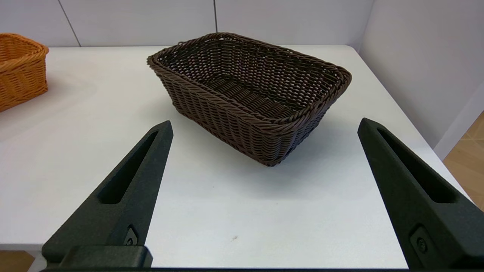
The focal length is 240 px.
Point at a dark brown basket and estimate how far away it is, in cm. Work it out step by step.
Position in the image: (249, 95)
Edge pixels: (213, 134), (264, 42)
Size in the image = √((264 - 213)² + (134 - 42)²) = 105 px
Physical size ≈ 21.2 cm
Distance = focal length × physical size / size in the image = 240 × 21.2 / 105 = 48.5 cm
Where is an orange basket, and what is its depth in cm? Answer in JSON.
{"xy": [20, 68], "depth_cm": 51.3}
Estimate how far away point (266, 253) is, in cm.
29.6
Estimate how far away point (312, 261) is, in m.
0.286
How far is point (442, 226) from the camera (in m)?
0.070
